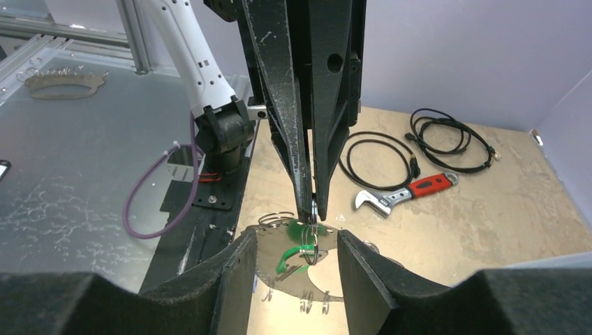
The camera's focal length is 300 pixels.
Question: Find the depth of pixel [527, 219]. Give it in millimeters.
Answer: Approximately 614 millimeters

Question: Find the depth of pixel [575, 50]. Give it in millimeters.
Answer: Approximately 666 millimeters

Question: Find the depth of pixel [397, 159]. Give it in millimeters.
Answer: Approximately 669 millimeters

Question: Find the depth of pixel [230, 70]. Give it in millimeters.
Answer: Approximately 761 millimeters

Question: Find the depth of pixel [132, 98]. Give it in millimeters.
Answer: Approximately 664 millimeters

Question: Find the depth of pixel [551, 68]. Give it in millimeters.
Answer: Approximately 699 millimeters

